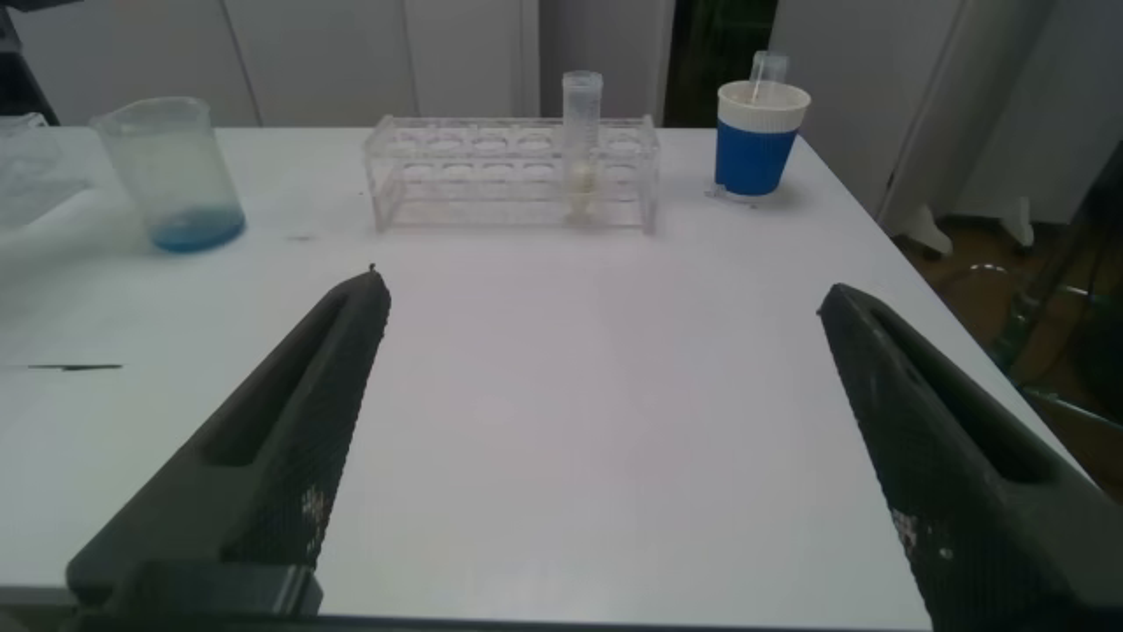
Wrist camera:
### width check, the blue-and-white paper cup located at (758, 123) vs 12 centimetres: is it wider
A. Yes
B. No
B

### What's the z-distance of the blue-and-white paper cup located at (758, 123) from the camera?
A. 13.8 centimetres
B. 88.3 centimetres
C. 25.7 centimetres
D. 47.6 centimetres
D

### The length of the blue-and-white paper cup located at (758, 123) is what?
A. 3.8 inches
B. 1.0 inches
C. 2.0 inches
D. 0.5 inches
A

